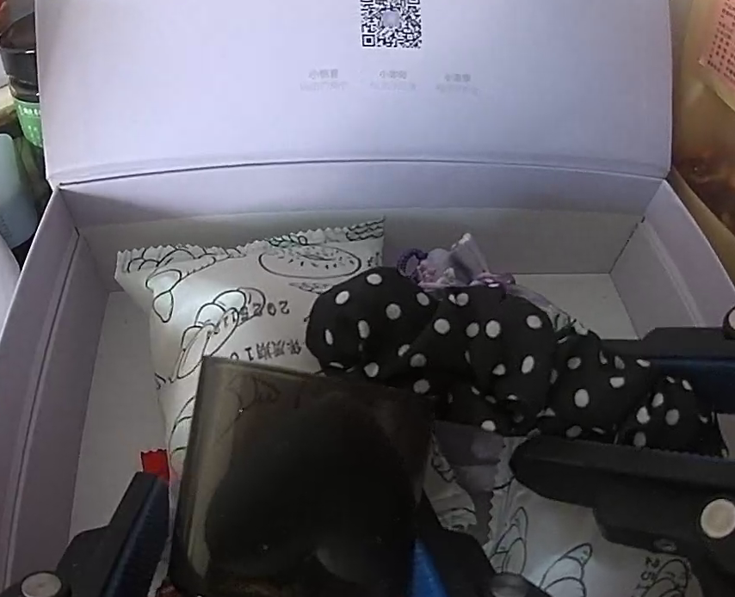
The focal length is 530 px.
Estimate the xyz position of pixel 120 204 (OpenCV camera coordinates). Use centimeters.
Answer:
(-8.1, -3.3, 16.0)

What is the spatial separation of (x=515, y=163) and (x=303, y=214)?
0.075m

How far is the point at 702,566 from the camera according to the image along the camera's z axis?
69 mm

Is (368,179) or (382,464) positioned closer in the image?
(382,464)

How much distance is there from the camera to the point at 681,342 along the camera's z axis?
0.332 feet

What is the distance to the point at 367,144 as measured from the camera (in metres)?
0.164

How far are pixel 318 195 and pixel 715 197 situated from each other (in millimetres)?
160

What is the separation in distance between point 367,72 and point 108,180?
0.293 feet

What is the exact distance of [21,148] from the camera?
0.222 m

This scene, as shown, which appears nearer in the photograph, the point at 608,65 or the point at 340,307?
the point at 340,307

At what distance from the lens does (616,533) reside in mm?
86

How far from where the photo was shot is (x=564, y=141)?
6.80 inches

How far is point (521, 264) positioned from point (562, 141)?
0.183 feet

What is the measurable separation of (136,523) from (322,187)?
0.119 m

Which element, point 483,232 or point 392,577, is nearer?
point 392,577

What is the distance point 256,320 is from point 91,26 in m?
0.110

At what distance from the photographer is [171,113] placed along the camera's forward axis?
0.492ft

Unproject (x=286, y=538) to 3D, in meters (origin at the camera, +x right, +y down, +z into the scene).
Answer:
(-0.013, 0.040, 0.080)

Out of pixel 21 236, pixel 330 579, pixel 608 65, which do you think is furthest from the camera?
pixel 21 236

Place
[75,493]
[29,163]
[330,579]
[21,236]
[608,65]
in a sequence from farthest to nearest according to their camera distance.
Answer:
[29,163] → [21,236] → [608,65] → [75,493] → [330,579]

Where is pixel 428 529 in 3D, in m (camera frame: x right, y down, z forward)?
(0.013, 0.043, 0.093)

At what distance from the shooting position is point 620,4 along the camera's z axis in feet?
0.517

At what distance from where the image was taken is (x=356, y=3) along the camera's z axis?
5.79 inches
